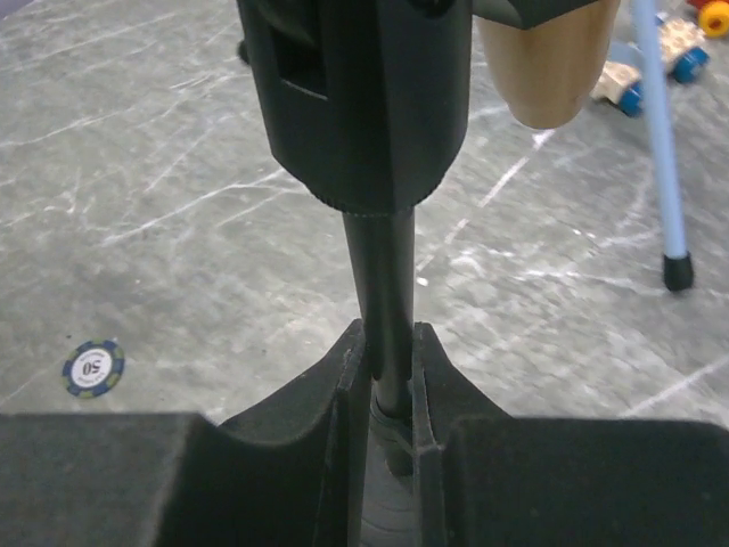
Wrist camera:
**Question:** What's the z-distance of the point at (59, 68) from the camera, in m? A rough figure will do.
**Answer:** 0.49 m

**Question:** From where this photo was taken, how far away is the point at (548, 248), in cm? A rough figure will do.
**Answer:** 35 cm

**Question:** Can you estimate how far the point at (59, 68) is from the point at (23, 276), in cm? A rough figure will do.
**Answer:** 22 cm

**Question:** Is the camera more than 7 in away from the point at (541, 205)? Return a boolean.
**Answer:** True

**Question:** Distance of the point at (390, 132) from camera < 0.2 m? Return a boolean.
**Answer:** True

